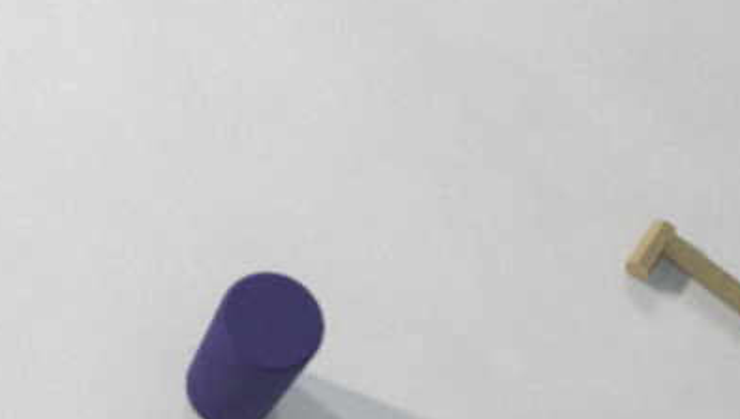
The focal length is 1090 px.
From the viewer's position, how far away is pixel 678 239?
1.189 feet

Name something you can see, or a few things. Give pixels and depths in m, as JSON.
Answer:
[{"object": "cylinder", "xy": [254, 350], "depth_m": 0.252}, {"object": "hex key", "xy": [703, 273], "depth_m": 0.361}]

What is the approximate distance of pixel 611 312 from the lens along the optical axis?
0.350m

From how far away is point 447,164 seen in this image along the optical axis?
35.8 cm

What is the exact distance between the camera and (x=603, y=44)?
0.402 meters

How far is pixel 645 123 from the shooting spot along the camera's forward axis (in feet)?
1.283

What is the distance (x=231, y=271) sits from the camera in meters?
0.316

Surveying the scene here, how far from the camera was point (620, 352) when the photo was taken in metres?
0.345

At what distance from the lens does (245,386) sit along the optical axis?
26.1 cm
